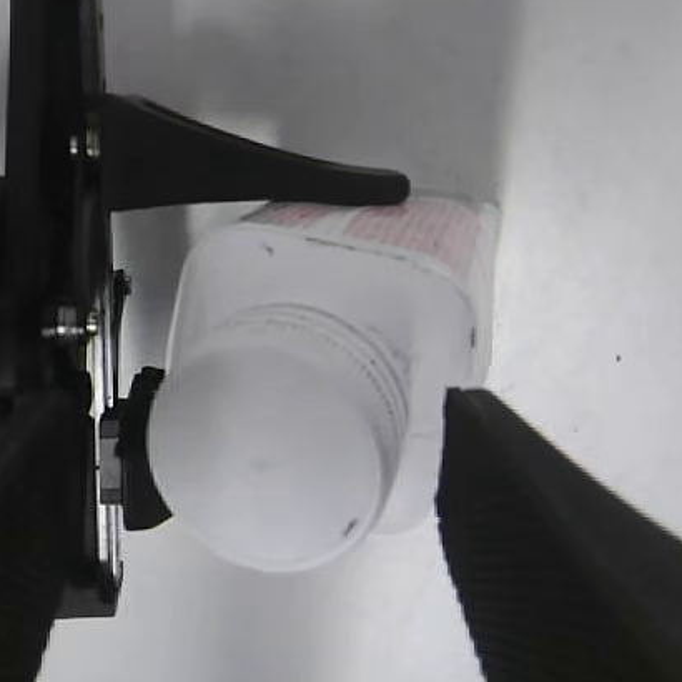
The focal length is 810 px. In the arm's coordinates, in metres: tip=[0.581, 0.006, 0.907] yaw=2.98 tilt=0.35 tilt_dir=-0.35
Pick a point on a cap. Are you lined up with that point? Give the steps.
Cap: pixel (271, 454)
Going straight down, the gripper lands at: (262, 448)
Gap right in the picture ≈ 0.001 m
Gap up in the picture ≈ -0.002 m
Picture right, in the arm's axes = (cos(yaw), sin(yaw)) = (cos(2.98), sin(2.98)) = (-0.987, 0.161)
Picture up, in the arm's axes = (-sin(yaw), cos(yaw)) = (-0.161, -0.987)
Move = gap right * picture right + gap up * picture up = 0.001 * (-0.987, 0.161) + (-0.002) * (-0.161, -0.987) = (-0.001, 0.002) m
Target = tip + move = (0.581, 0.006) + (-0.001, 0.002) = (0.580, 0.008) m
Length of the move = sqrt((-0.001)^2 + 0.002^2) = 0.002 m
Lined up (within 0.02 m)? 0.002 < 0.02, so yes
